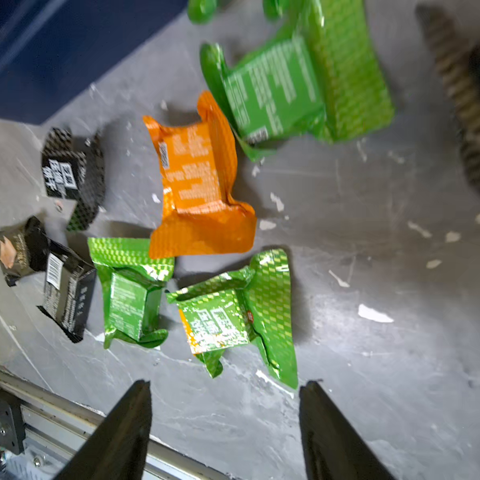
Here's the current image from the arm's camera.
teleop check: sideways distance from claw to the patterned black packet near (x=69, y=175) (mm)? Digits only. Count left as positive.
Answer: 108
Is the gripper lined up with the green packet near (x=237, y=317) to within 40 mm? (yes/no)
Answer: yes
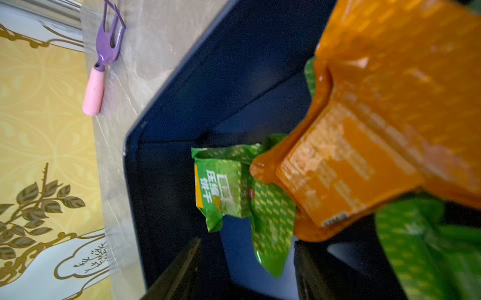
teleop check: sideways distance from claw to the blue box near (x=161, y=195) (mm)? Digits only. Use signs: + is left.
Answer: 56
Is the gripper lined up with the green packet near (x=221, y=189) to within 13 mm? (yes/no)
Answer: no
